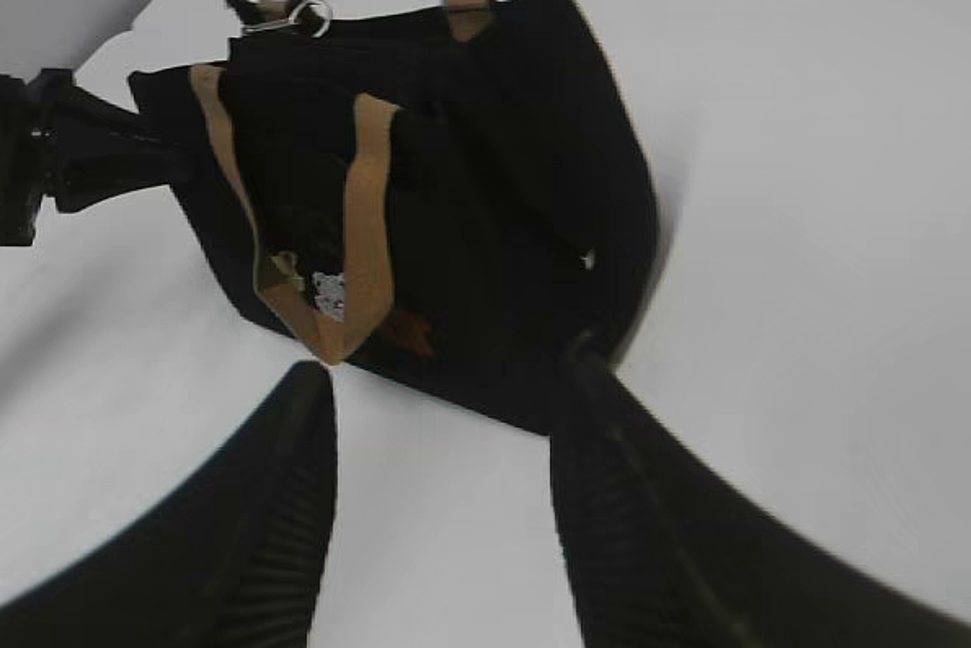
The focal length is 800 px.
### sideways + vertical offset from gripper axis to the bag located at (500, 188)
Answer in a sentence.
The alignment correction needed for the bag located at (500, 188) in the end effector's frame is 3.1 centimeters right and 5.6 centimeters down.

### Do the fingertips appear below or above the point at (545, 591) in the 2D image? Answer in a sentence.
The fingertips appear above the point at (545, 591) in the 2D image.

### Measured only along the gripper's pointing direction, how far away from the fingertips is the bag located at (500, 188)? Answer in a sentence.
The gripper's remaining advance to be level with the bag located at (500, 188) is 25.9 centimeters.

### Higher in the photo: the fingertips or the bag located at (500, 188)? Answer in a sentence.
In the photo, the bag located at (500, 188) appears higher than the fingertips.

